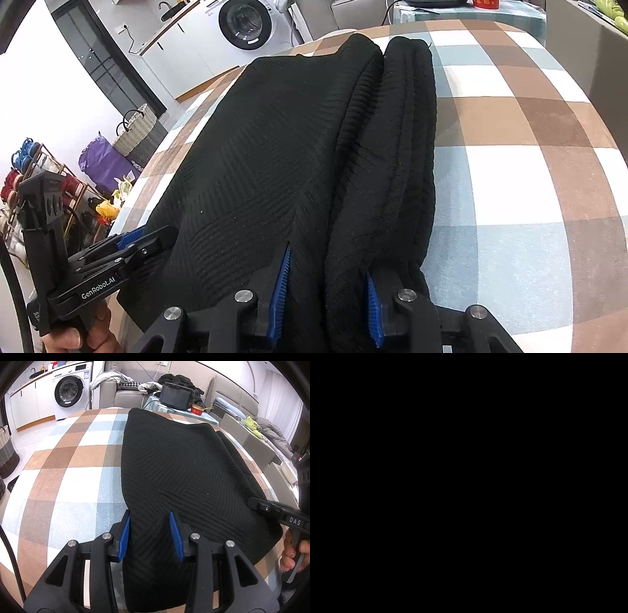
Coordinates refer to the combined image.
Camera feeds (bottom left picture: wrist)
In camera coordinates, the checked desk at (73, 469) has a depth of 16 cm.
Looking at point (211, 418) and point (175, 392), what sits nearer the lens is point (175, 392).
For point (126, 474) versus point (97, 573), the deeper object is point (126, 474).
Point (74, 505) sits 13 cm from the camera.
